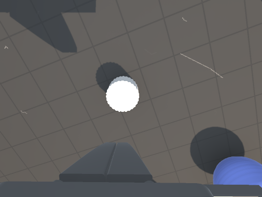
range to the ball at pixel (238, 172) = 179mm
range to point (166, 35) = 167mm
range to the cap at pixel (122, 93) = 166mm
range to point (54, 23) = 163mm
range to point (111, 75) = 181mm
